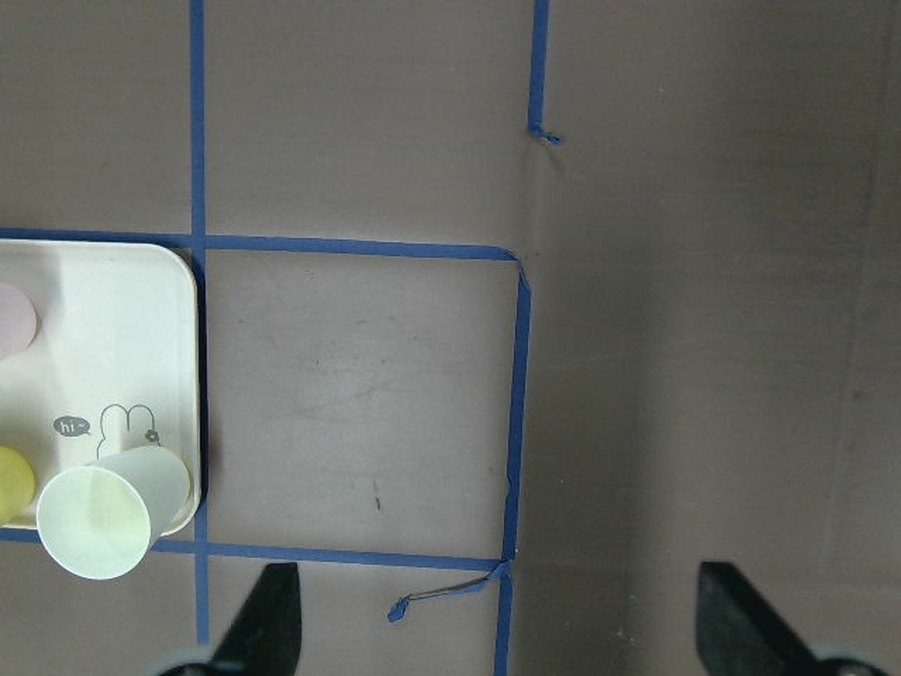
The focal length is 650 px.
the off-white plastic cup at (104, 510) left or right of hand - Left
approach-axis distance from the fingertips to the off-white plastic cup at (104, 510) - 12.0 inches
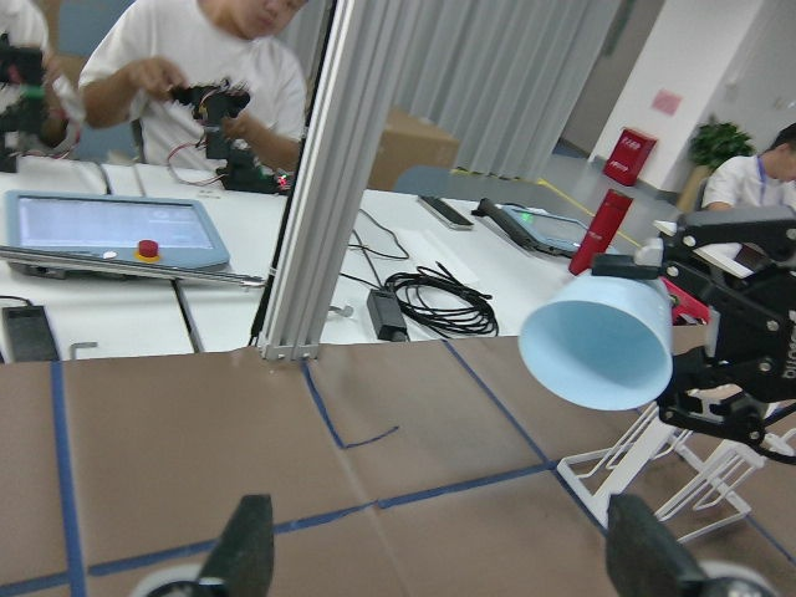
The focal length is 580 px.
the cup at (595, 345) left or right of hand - Right
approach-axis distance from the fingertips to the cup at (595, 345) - 9.2 inches
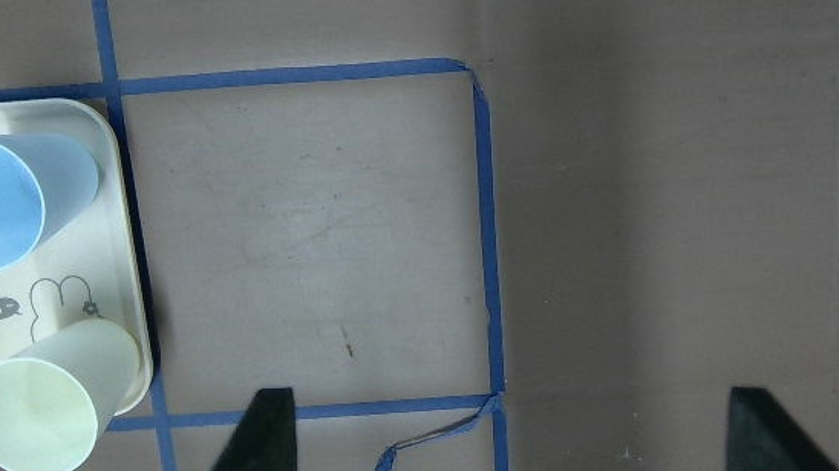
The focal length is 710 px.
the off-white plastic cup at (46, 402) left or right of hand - Left
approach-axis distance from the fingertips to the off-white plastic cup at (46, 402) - 11.6 inches
